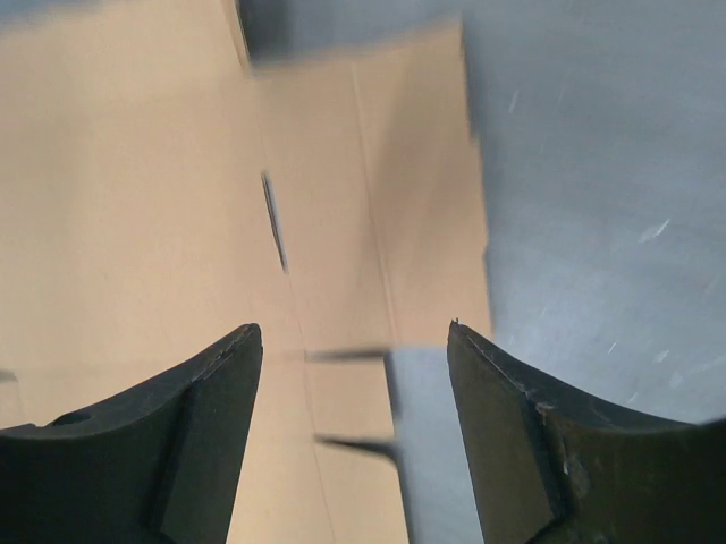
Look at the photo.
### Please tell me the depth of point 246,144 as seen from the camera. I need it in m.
0.272m.

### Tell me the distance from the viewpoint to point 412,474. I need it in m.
0.304m.

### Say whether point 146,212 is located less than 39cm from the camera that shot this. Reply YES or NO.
YES.

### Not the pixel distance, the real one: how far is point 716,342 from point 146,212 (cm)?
35.3cm.

